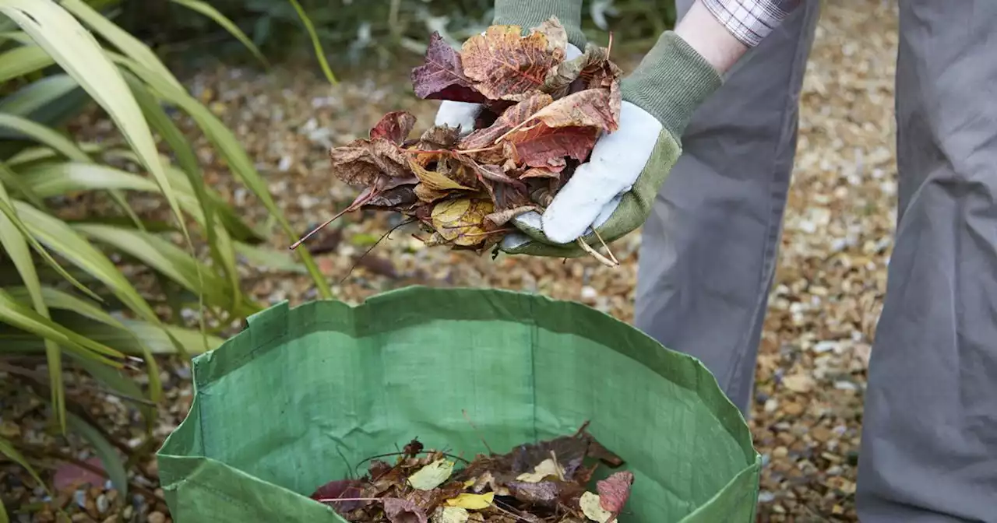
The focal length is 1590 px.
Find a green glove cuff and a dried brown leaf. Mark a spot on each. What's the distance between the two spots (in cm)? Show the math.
Green glove cuff: pixel (671, 82), depth: about 131.9 cm
Dried brown leaf: pixel (509, 61), depth: about 131.3 cm
Difference across the image: about 13.6 cm
Depth difference = 131.9 - 131.3 = 0.6 cm
Distance = sqrt(difference across the image^2 + depth difference^2) = sqrt(13.6^2 + 0.6^2) = 13.6 cm
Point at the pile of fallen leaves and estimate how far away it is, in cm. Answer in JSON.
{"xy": [502, 139], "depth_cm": 127.7}
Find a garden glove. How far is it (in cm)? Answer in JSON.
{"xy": [623, 156], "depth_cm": 127.2}
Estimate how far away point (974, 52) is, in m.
1.317
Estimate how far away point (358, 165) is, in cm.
130.8
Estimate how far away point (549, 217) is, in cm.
126.9
